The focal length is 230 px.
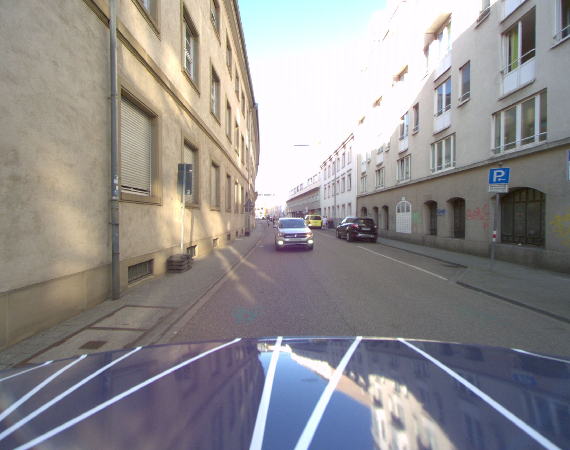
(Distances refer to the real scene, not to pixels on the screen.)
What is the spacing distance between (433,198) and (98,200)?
1306 cm

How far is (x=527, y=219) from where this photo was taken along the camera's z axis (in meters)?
7.71

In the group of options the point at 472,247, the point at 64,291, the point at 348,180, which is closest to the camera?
the point at 64,291

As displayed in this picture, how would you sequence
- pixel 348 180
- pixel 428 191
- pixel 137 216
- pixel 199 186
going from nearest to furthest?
pixel 137 216 < pixel 199 186 < pixel 428 191 < pixel 348 180

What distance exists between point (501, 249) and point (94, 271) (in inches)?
448

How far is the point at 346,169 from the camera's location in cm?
2638

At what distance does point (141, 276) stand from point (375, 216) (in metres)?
17.6

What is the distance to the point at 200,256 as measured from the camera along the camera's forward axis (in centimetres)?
880

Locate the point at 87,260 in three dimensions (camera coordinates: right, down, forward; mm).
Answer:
(-3195, 566, 3730)

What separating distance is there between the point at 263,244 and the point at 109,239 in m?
10.9

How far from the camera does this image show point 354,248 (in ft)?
43.0

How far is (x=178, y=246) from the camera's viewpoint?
6948 millimetres

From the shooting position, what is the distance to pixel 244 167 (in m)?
20.2

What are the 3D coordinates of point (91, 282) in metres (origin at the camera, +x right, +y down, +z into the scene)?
(-3.18, 0.94, 3.80)

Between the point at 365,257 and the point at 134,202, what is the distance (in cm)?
856

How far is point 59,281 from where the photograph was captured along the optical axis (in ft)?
10.8

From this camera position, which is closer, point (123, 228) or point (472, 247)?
point (123, 228)

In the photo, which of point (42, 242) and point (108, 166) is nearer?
point (42, 242)

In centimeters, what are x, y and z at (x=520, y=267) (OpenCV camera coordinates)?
(733, 131, 751)

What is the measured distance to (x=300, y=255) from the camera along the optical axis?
34.0 feet

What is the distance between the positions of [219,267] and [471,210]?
9868mm

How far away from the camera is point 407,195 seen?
14.1 meters

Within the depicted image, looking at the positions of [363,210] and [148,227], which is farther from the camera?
[363,210]
